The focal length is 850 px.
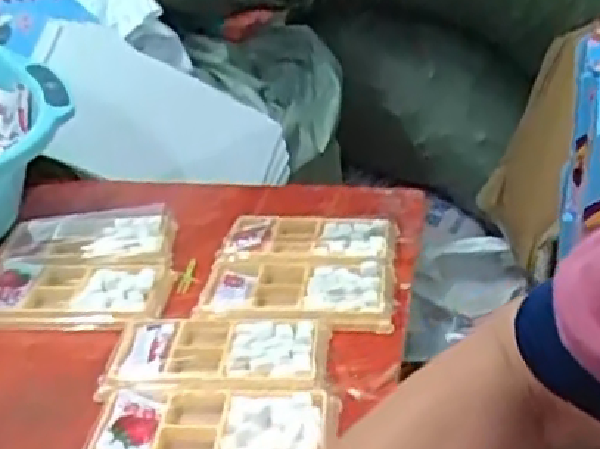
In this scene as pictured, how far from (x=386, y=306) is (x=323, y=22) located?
2.011 ft

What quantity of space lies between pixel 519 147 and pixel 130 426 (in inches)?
31.62

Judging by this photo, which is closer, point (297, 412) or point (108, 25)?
point (297, 412)

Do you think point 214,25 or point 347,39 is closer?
point 214,25

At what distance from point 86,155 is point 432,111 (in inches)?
25.06

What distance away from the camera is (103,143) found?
2.866ft

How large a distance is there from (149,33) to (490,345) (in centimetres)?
63.9

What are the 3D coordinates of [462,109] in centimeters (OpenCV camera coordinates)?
(25.6, -18.1, 136.2)

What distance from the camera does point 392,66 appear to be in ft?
4.107

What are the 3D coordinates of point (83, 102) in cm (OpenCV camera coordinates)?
(-21.0, -11.8, 83.2)

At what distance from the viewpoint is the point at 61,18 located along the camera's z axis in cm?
84.1

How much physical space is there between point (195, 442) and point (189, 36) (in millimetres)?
617

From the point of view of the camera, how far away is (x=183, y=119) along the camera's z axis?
89.1 cm

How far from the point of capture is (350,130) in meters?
1.276

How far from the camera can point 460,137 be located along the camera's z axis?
1.385m

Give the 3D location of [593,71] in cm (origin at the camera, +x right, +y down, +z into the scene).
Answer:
(24.5, -12.8, 72.2)

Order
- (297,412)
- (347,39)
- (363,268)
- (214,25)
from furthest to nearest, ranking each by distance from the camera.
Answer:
(347,39)
(214,25)
(363,268)
(297,412)

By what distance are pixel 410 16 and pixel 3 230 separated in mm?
742

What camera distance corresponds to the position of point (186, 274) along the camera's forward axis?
2.087 ft

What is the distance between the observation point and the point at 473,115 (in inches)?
54.34

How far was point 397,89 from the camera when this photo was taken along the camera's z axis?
4.203ft

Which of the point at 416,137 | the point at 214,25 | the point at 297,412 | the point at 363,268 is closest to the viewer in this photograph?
the point at 297,412
